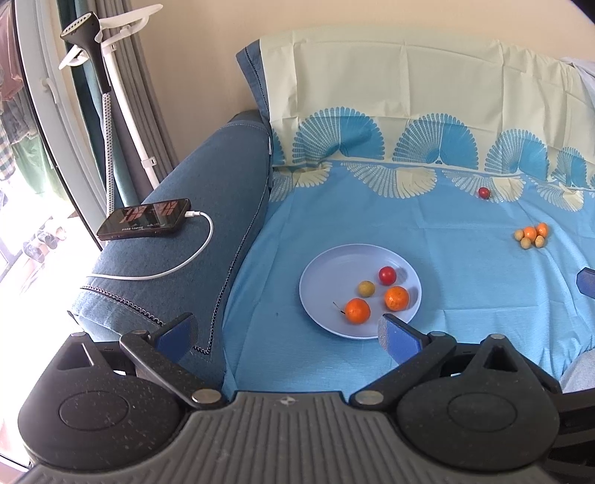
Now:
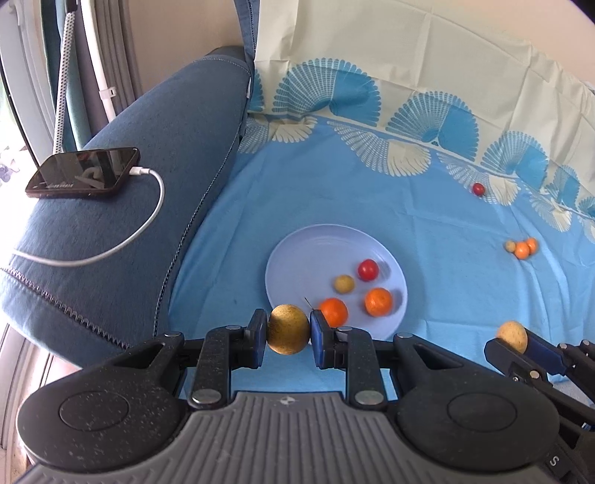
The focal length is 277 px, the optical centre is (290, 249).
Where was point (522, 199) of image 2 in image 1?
[529, 191]
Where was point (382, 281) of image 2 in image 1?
[400, 283]
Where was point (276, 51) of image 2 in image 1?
[285, 110]
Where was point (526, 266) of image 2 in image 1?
[540, 251]
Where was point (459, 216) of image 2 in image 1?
[468, 220]
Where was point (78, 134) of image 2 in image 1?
[126, 200]
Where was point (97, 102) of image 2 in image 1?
[141, 171]
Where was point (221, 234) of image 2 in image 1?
[262, 265]
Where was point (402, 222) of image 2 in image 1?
[415, 235]
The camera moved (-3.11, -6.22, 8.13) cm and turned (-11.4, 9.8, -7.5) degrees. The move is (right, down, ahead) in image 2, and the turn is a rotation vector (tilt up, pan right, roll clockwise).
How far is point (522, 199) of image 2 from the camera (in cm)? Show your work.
Match in image 1: (529, 191)
Lens distortion: too large to triangulate
Depth ≈ 56.1 cm
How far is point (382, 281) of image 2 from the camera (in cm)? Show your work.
Match in image 1: (400, 283)
Lens distortion: too large to triangulate
Depth ≈ 39.1 cm
